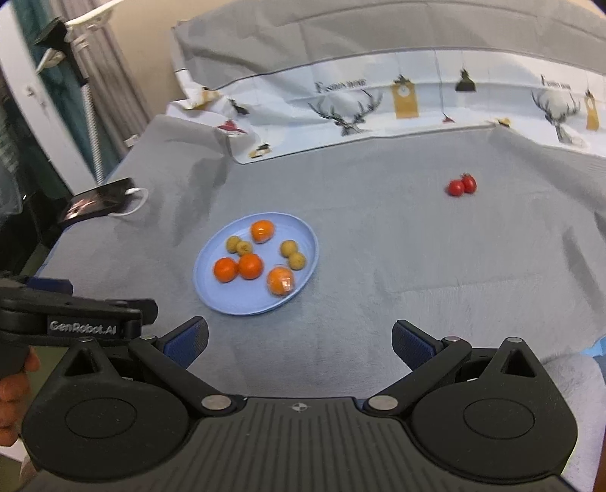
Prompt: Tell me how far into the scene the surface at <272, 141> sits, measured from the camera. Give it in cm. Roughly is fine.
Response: 72 cm.

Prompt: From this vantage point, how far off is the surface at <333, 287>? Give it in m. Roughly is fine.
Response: 0.39 m.

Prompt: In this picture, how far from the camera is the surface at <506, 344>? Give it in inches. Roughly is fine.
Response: 3 in.

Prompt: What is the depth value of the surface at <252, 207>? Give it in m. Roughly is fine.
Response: 0.55 m.

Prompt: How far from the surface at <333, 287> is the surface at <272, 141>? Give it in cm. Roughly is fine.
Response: 49 cm.

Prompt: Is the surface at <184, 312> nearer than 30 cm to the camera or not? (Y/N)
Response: N.

